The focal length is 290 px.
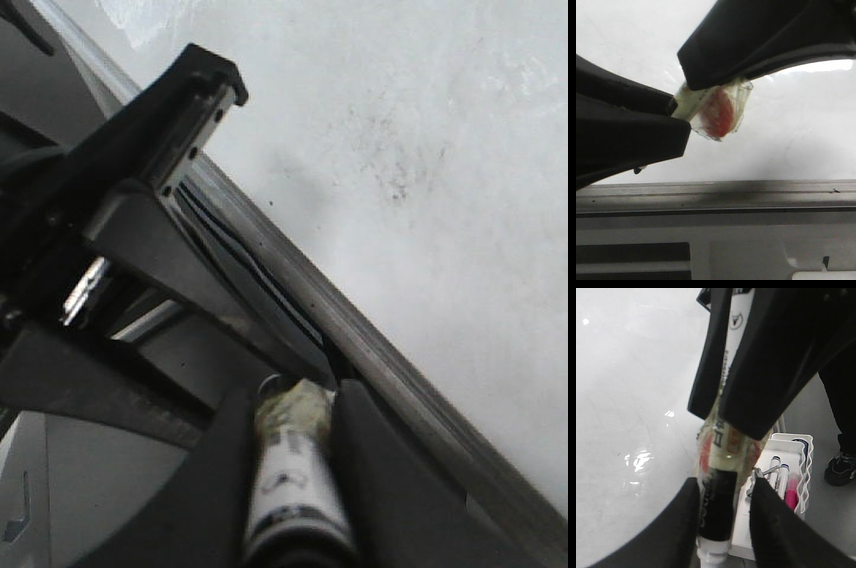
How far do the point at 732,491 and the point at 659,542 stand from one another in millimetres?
53

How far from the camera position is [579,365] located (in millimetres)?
226

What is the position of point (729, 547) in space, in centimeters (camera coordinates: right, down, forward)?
(0.6, 5.2, 12.8)

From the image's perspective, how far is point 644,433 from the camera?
22.9cm

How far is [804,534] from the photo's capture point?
76 mm

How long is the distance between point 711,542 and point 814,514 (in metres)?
1.198

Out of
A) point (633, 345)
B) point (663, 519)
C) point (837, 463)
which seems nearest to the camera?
point (663, 519)

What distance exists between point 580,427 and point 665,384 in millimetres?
95

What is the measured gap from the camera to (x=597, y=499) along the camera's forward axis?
183mm

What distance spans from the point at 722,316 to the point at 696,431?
0.471ft

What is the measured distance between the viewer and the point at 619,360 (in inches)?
10.01

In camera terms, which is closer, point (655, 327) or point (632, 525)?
point (632, 525)

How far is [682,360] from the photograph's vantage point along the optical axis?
1.017 ft

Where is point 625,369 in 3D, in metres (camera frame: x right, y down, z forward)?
(-0.079, -0.051, 0.254)

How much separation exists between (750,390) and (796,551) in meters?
0.059

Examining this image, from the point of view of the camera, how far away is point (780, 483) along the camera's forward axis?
441 millimetres

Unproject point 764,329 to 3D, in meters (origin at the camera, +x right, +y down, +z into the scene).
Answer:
(0.017, -0.035, 0.101)

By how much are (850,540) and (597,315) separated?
45.11 inches

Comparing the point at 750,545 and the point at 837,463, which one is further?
the point at 837,463

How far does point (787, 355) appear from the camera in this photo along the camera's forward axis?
0.106 m

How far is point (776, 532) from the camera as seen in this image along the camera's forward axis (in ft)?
0.253

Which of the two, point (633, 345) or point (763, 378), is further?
point (633, 345)

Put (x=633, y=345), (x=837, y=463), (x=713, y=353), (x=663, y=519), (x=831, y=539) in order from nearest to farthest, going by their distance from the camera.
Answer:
(x=663, y=519) → (x=713, y=353) → (x=633, y=345) → (x=831, y=539) → (x=837, y=463)
